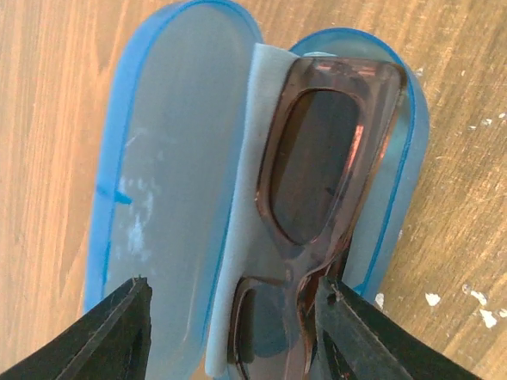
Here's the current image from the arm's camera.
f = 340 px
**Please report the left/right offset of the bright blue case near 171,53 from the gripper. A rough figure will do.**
2 cm to the left

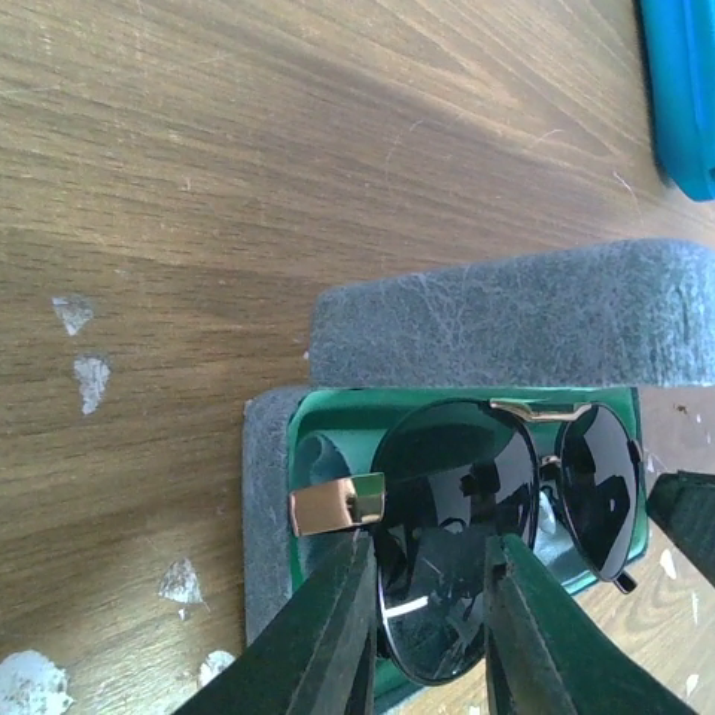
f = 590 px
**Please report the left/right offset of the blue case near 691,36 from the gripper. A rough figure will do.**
13 cm to the right

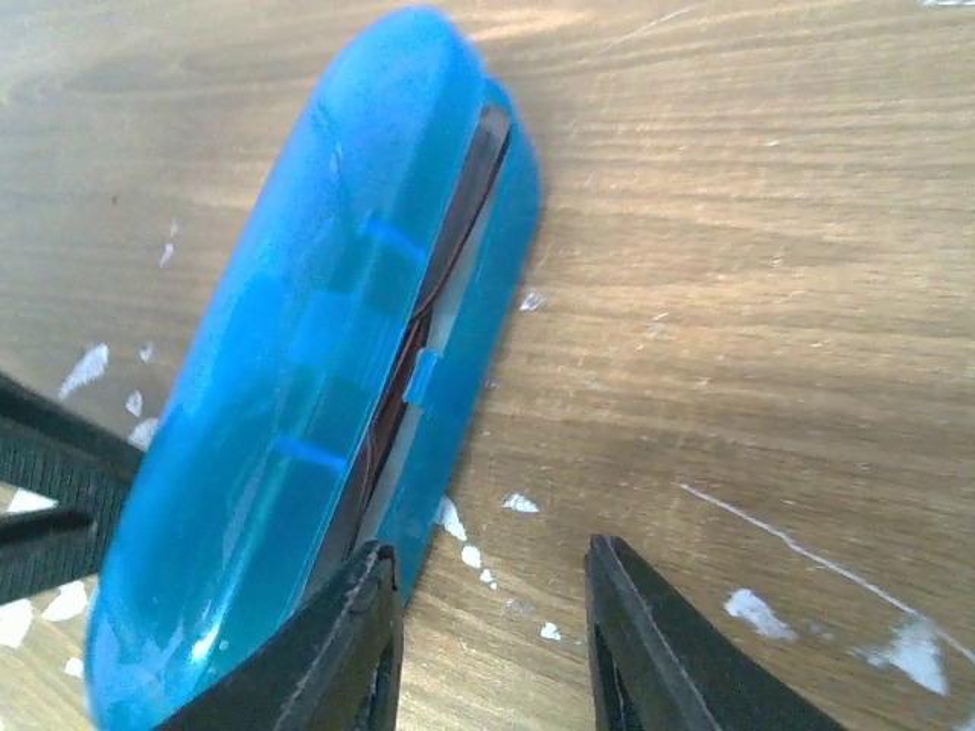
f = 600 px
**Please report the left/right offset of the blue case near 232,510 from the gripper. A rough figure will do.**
5 cm to the left

